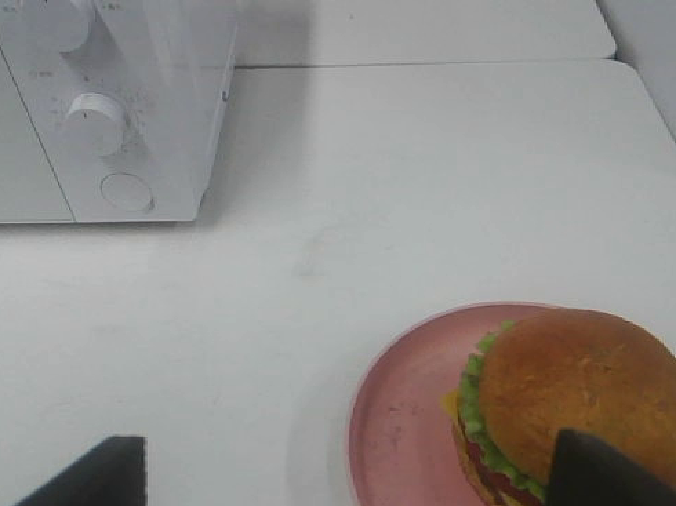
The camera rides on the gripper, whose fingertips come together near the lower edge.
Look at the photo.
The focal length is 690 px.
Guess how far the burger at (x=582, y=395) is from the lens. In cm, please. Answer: 31.2
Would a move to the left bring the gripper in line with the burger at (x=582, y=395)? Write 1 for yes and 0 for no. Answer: 0
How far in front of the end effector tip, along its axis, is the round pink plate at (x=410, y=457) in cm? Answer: 24.1
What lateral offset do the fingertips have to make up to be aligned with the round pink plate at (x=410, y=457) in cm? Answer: 4.3 right
